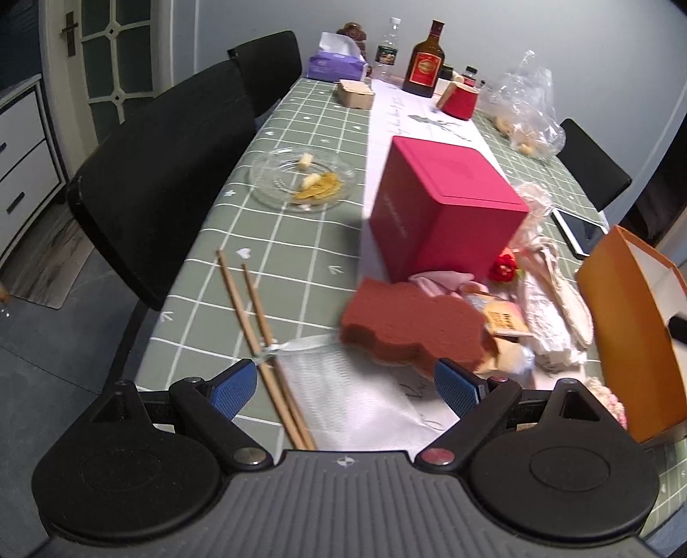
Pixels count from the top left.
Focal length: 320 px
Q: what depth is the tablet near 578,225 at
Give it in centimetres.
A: Approximately 51.1 centimetres
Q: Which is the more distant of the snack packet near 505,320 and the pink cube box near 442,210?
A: The snack packet
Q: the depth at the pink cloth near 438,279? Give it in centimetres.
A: Approximately 30.7 centimetres
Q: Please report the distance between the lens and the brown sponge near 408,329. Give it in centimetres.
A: Approximately 24.6 centimetres
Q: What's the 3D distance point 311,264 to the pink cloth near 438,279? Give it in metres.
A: Approximately 0.130 metres
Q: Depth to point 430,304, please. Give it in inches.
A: Approximately 10.5 inches
